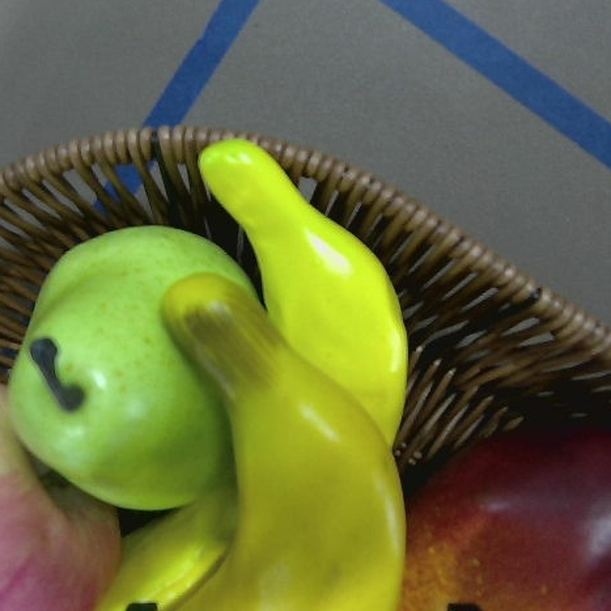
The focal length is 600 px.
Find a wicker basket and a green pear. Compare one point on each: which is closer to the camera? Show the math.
Wicker basket: at (504, 355), depth ≈ 17.3 cm
Green pear: at (111, 407), depth ≈ 11.8 cm
Comparison: 11.8 < 17.3
Answer: green pear
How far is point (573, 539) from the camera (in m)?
0.14
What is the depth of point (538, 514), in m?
0.15
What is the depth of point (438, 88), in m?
0.18
